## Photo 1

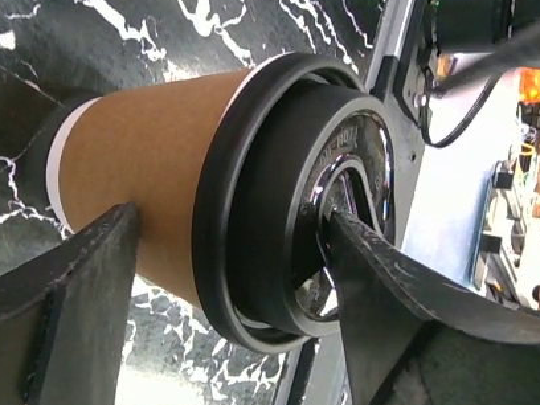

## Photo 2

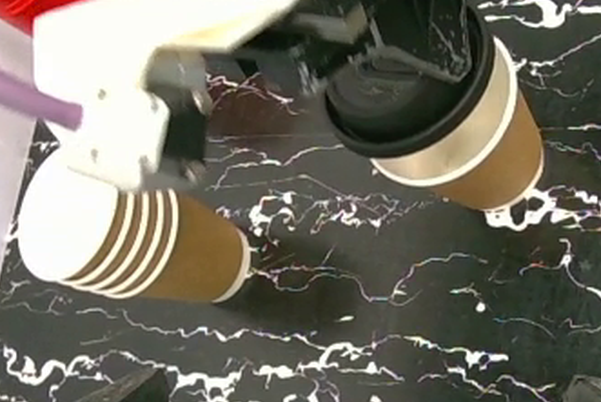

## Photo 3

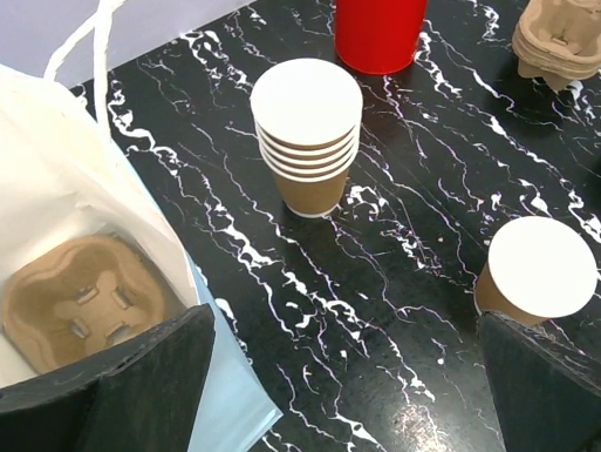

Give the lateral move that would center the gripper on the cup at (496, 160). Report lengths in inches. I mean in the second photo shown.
Right 2.5 inches
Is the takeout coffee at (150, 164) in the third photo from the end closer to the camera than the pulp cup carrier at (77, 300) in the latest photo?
Yes
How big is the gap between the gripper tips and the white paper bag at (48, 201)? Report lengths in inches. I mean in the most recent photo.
11.0 inches
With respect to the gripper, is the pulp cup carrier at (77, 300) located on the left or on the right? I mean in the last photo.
Left
